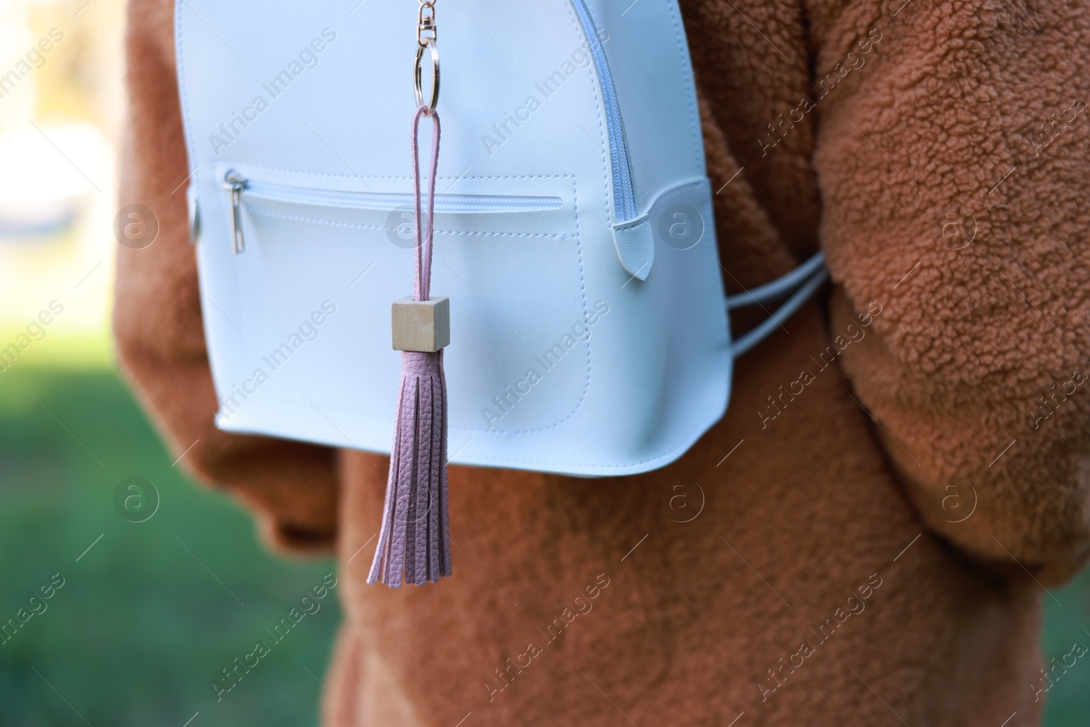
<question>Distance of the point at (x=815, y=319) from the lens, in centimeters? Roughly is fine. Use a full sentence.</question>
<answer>The point at (x=815, y=319) appears at a camera distance of 66 centimeters.</answer>
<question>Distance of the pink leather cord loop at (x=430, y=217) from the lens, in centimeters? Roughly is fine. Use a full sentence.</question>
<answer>The pink leather cord loop at (x=430, y=217) appears at a camera distance of 58 centimeters.</answer>
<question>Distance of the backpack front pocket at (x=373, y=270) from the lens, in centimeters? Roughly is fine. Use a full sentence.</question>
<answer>The backpack front pocket at (x=373, y=270) appears at a camera distance of 63 centimeters.</answer>
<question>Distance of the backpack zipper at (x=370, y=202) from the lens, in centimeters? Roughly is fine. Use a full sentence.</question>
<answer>The backpack zipper at (x=370, y=202) appears at a camera distance of 61 centimeters.</answer>
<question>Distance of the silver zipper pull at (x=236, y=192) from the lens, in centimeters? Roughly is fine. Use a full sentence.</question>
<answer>The silver zipper pull at (x=236, y=192) appears at a camera distance of 66 centimeters.</answer>
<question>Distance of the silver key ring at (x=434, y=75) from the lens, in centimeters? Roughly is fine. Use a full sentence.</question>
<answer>The silver key ring at (x=434, y=75) appears at a camera distance of 57 centimeters.</answer>
